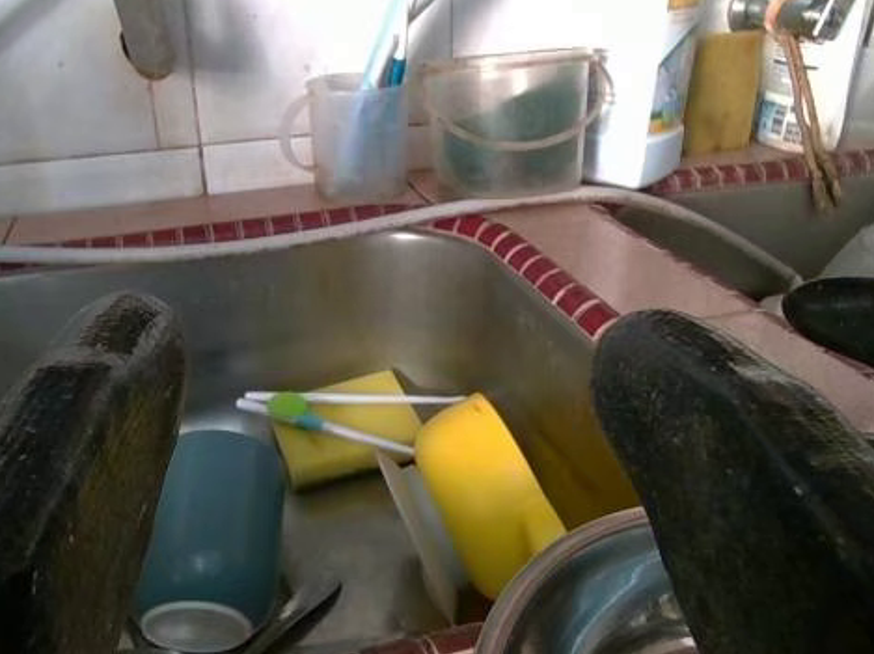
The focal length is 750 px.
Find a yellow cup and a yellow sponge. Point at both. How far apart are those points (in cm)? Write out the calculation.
Yellow cup: pixel (502, 518), depth: about 34.8 cm
Yellow sponge: pixel (315, 457), depth: about 48.2 cm
Offset across the image: about 9.1 cm
Depth offset = 48.2 - 34.8 = 13.4 cm
Total distance = sqrt(offset across the image^2 + depth offset^2) = sqrt(9.1^2 + 13.4^2) = 16.2 cm
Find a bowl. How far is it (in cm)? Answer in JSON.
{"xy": [584, 643], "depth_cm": 17.9}
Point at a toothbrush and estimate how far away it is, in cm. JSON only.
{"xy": [286, 407], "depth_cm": 50.3}
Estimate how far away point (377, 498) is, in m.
0.477
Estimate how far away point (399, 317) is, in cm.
52.3
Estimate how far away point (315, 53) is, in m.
0.540
